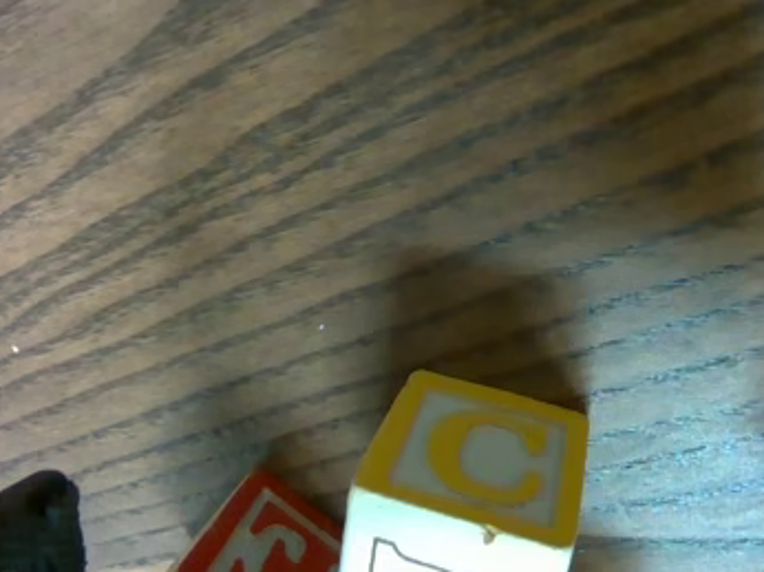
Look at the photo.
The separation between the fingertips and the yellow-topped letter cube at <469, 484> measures 4 mm.
